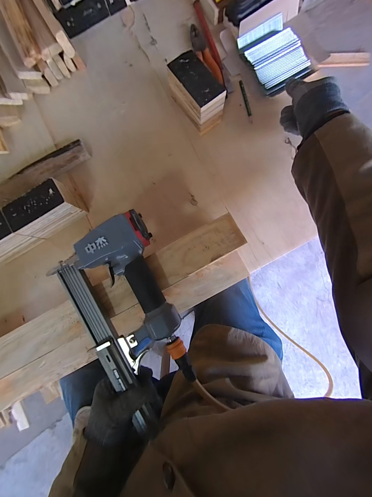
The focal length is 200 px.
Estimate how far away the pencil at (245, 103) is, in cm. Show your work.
Edge pixels: (239, 80), (251, 122)
Real span across the view ≈ 10.3 cm
Apparent span = √((251 − 239)² + (122 − 80)²) = 44 px
Distance from the camera = focal length × real span ÷ apparent span = 200 × 10.3 ÷ 44 = 46.8 cm
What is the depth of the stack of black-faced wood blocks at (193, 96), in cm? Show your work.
Edge pixels: (173, 60), (220, 121)
Real span across the view ≈ 16.6 cm
Apparent span = √((220 − 173)² + (121 − 60)²) = 77 px
Distance from the camera = focal length × real span ÷ apparent span = 200 × 16.6 ÷ 77 = 43.1 cm
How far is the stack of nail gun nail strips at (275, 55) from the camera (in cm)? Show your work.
Edge pixels: (248, 31), (283, 90)
Real span across the view ≈ 15.5 cm
Apparent span = √((283 − 248)² + (90 − 31)²) = 69 px
Distance from the camera = focal length × real span ÷ apparent span = 200 × 15.5 ÷ 69 = 44.9 cm
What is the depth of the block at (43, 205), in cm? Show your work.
Edge pixels: (0, 237), (83, 202)
Real span across the view ≈ 19.6 cm
Apparent span = √((83 − 0)² + (237 − 202)²) = 90 px
Distance from the camera = focal length × real span ÷ apparent span = 200 × 19.6 ÷ 90 = 43.6 cm
